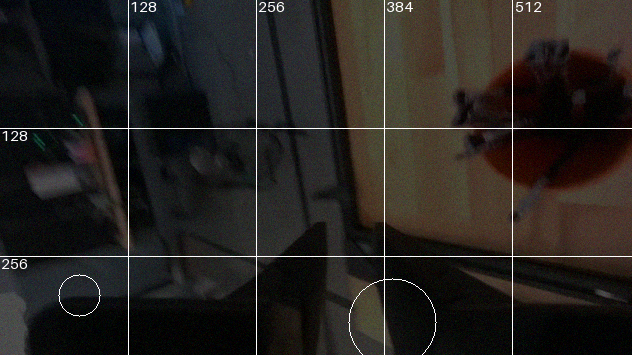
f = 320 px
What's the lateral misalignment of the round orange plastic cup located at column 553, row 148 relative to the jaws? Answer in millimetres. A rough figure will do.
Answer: Right 140 mm.
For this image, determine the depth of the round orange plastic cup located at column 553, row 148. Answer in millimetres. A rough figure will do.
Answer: Roughly 203 mm.
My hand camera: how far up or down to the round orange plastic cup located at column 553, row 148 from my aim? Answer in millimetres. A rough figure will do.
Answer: Up 6 mm.
